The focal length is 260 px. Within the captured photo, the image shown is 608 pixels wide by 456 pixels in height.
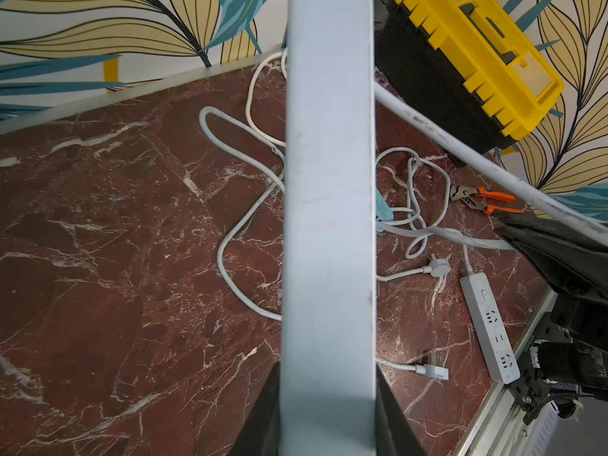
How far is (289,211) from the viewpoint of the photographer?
0.251 feet

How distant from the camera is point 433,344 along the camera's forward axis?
42.2 cm

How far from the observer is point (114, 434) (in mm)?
298

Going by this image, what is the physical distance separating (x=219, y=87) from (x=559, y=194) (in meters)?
0.79

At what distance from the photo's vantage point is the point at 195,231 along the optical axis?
38.3cm

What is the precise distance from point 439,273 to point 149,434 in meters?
0.47

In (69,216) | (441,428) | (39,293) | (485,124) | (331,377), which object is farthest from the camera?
(485,124)

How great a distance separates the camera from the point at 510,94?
1.370 feet

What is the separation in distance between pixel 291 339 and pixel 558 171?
2.576 ft

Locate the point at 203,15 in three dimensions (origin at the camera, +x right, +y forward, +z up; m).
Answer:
(-0.157, 0.418, 0.315)

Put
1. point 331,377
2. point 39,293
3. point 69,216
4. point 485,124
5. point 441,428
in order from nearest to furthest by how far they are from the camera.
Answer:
point 331,377, point 39,293, point 69,216, point 441,428, point 485,124

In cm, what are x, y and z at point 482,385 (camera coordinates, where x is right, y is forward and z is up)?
(31.2, 42.0, -25.8)

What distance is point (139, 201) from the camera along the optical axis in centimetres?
37.7

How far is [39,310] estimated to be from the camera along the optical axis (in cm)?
31.6

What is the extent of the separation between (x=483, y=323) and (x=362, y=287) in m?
0.49

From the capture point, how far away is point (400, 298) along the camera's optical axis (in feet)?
1.42

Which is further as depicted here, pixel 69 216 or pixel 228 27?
pixel 228 27

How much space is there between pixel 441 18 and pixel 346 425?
0.59 m

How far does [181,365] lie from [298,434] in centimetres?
31.8

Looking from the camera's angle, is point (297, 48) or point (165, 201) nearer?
point (297, 48)

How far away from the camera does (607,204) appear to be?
50.6cm

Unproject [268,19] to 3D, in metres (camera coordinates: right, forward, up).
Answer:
(-0.064, 0.485, 0.367)

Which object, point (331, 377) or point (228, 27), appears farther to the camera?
point (228, 27)
